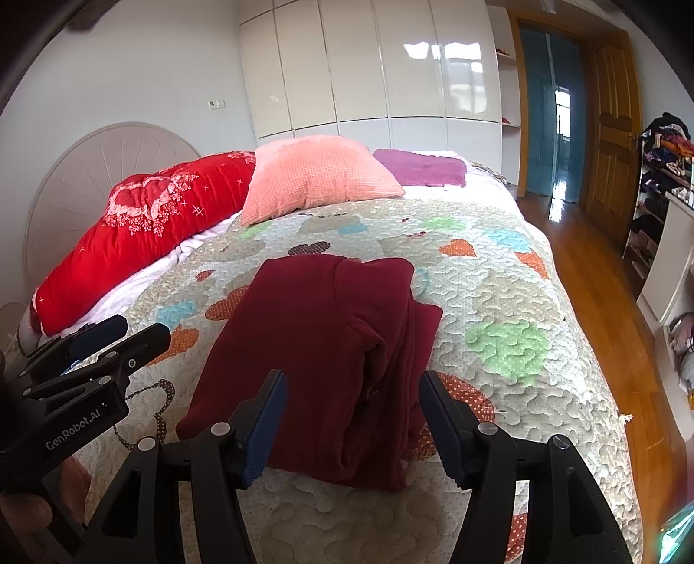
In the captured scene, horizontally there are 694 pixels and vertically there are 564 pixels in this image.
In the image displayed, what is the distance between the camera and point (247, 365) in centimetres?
21.0

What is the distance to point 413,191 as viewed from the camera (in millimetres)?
693

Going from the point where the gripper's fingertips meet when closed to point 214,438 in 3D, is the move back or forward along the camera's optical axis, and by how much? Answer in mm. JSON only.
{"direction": "back", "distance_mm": 62}

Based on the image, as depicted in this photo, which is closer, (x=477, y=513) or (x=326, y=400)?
(x=477, y=513)

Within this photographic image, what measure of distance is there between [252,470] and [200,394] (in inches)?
6.64

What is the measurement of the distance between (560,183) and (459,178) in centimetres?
261.6

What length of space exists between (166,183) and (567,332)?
0.983m

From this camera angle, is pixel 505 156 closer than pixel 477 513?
No

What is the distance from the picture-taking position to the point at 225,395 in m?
0.191

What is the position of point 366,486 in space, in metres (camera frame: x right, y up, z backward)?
(0.012, -0.124, -0.158)

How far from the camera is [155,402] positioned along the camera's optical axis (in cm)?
24.1

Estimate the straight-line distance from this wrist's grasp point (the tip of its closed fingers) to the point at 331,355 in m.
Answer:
0.066

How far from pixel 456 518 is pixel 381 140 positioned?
219.7 cm

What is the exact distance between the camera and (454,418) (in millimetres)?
78

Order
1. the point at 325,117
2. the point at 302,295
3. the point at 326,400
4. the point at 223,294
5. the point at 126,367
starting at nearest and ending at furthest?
the point at 126,367
the point at 326,400
the point at 302,295
the point at 223,294
the point at 325,117

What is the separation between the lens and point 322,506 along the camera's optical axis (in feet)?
0.513

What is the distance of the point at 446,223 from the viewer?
0.481 m

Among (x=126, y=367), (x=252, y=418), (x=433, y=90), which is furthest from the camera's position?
(x=433, y=90)

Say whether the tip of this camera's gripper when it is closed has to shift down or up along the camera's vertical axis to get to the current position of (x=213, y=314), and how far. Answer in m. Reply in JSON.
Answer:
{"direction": "up", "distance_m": 0.029}

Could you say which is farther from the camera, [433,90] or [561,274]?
[433,90]

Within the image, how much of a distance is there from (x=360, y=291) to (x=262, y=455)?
19.2cm

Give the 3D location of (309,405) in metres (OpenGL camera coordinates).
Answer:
(-0.026, -0.064, -0.169)

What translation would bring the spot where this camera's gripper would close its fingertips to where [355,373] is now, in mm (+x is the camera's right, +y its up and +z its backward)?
(3, -6, -45)

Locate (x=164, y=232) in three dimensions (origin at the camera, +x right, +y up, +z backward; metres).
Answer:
(-0.493, 0.205, -0.573)

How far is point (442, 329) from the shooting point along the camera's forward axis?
0.919ft

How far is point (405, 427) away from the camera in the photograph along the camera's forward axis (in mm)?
177

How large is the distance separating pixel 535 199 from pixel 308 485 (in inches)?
123.27
